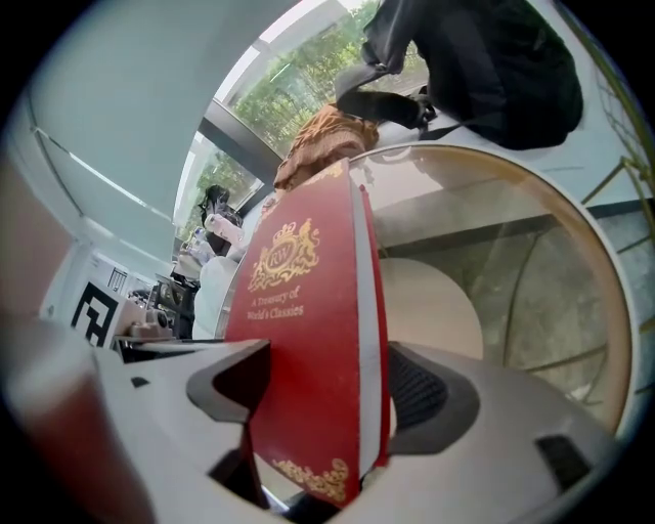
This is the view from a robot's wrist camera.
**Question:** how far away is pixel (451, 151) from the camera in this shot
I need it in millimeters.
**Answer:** Maybe 129 mm.

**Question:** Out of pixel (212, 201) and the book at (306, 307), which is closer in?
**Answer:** The book at (306, 307).

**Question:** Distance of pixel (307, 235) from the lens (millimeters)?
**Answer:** Maybe 131 mm.

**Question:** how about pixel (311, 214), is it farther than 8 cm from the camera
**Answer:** Yes

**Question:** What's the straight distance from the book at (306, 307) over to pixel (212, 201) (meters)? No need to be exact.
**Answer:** Best guess: 0.98 m.

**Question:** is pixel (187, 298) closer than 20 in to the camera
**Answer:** No

